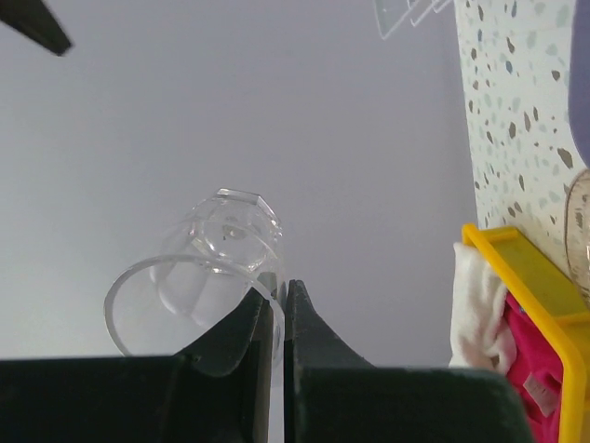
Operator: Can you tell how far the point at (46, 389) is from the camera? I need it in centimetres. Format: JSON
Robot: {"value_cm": 3.2}
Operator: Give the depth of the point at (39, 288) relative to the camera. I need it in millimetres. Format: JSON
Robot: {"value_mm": 738}
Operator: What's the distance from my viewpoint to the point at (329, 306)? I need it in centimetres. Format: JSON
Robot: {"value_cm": 72.6}
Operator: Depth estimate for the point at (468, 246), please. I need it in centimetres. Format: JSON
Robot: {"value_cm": 48.7}
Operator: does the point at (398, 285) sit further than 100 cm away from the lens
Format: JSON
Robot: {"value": false}
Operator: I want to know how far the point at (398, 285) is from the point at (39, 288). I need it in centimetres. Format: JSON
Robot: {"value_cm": 72.2}
